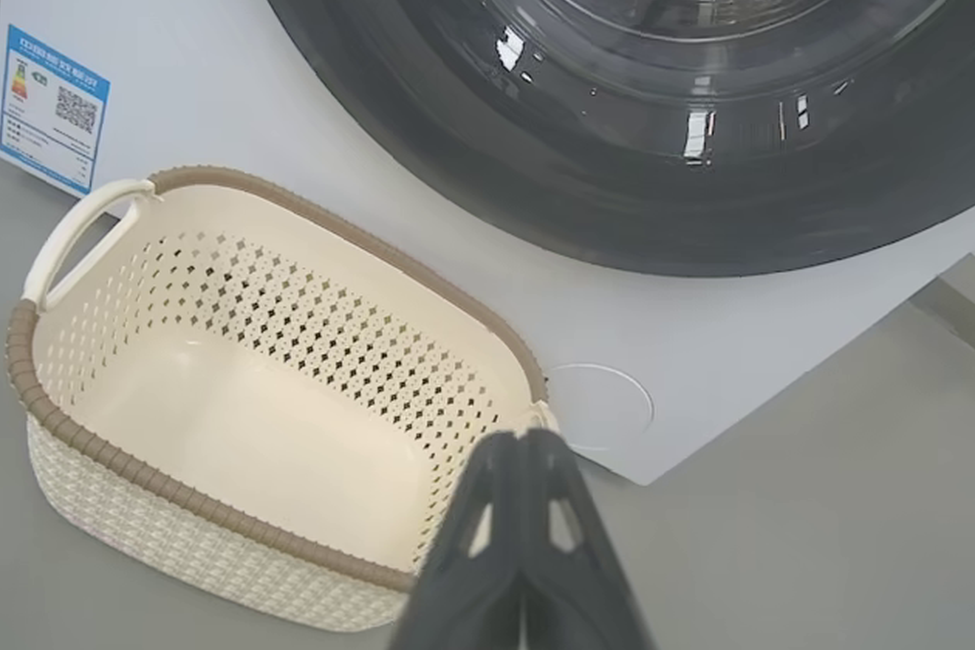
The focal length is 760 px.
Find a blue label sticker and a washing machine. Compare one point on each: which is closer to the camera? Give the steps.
Blue label sticker: pixel (56, 92), depth: about 46.1 cm
Washing machine: pixel (683, 42), depth: about 41.7 cm
Depths: 41.7 < 46.1
Answer: washing machine
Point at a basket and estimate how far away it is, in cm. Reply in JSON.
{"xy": [263, 378], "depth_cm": 54.1}
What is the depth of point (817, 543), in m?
0.786
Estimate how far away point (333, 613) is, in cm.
41.6
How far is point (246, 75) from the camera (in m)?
0.440
